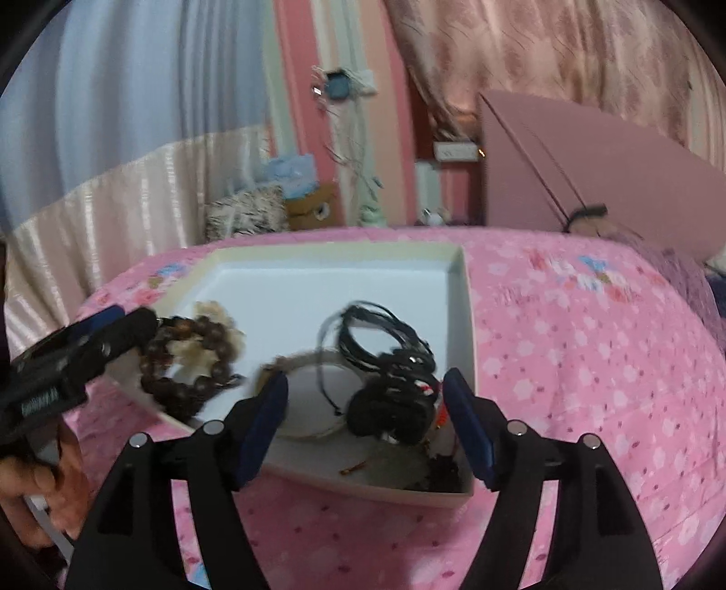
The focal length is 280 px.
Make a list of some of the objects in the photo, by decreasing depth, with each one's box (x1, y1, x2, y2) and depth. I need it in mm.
brown cardboard box: [285, 183, 343, 231], 920 mm
white power strip: [434, 142, 484, 162], 824 mm
patterned fabric bag: [206, 186, 289, 242], 689 mm
white open box: [109, 242, 475, 507], 294 mm
cream flower-shaped object: [167, 301, 245, 376], 205 mm
beige ring: [255, 349, 368, 441], 171 mm
brown bead bracelet: [139, 315, 242, 423], 167 mm
black coiled cable: [317, 301, 439, 416], 138 mm

